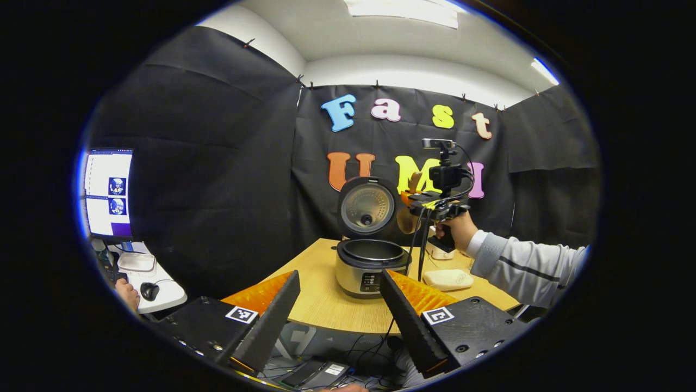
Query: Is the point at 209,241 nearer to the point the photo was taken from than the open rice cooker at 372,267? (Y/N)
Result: N.
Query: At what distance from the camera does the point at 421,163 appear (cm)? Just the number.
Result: 110.1
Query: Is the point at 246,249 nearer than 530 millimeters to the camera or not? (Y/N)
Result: N.
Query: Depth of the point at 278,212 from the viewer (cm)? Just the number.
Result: 104.9
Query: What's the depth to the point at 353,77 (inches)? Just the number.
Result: 46.6
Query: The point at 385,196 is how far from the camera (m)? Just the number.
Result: 0.587
